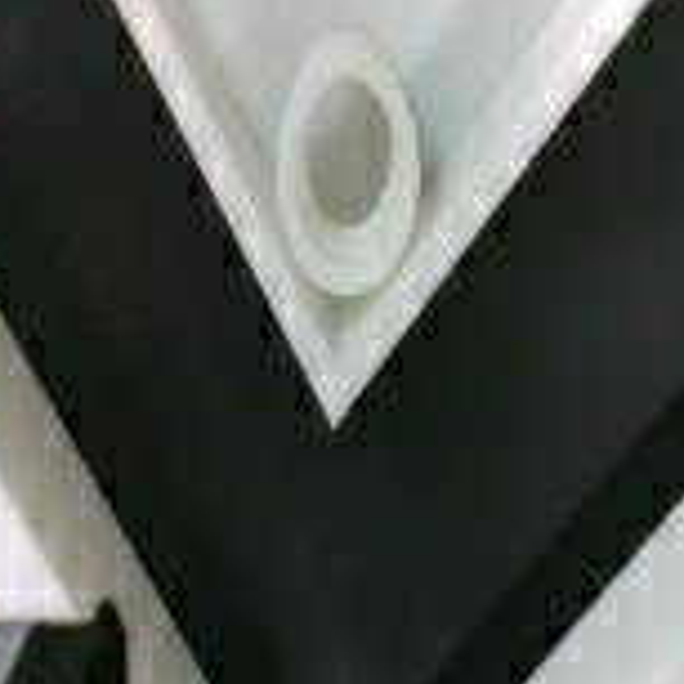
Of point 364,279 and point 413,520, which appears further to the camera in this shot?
point 413,520

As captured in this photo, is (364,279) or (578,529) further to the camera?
(578,529)

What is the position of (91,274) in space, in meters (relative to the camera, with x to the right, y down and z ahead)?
(-0.067, -0.010, 0.192)

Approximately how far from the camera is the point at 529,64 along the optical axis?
0.171m

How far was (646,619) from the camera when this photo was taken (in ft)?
0.628

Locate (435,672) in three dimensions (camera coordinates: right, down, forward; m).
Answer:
(0.028, 0.056, 0.214)

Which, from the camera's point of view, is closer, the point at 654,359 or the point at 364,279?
the point at 364,279

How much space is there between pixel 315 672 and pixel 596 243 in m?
0.107

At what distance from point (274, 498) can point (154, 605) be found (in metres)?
0.037

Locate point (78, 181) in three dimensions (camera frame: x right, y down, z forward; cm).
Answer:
(-6.9, -2.4, 18.7)

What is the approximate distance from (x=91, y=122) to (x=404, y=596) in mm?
114

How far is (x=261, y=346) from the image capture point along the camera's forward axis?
0.640ft

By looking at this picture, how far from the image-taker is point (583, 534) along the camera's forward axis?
0.672 ft

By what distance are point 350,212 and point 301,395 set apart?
3.3 cm

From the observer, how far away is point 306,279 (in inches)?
6.66

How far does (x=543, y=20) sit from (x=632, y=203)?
0.038 meters

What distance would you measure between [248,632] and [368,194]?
8.2 centimetres

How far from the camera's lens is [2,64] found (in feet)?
0.597

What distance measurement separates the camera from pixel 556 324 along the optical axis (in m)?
0.193

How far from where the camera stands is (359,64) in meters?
0.160

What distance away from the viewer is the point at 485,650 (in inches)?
8.36
